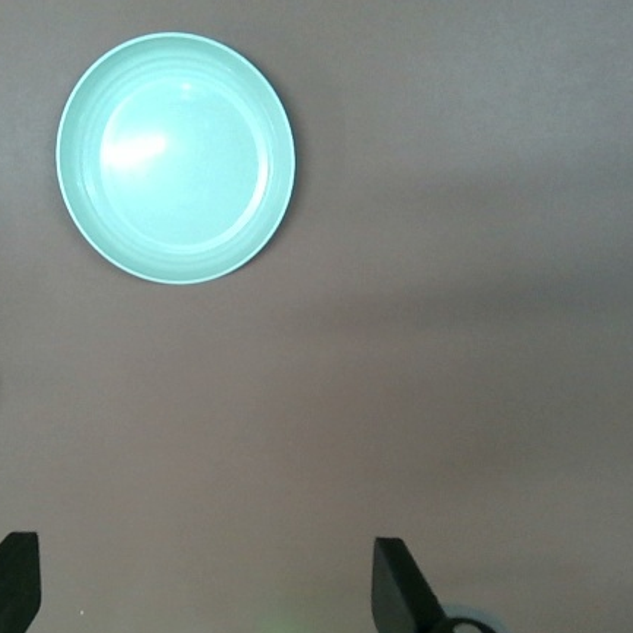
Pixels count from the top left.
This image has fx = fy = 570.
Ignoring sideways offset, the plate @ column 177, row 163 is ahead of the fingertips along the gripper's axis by 0.344 m.
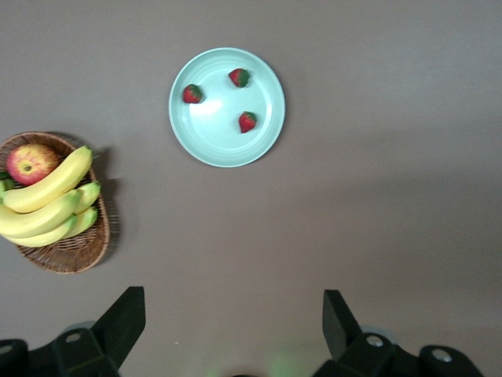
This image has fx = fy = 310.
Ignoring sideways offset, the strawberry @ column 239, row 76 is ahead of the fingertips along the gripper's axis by 0.357 m.
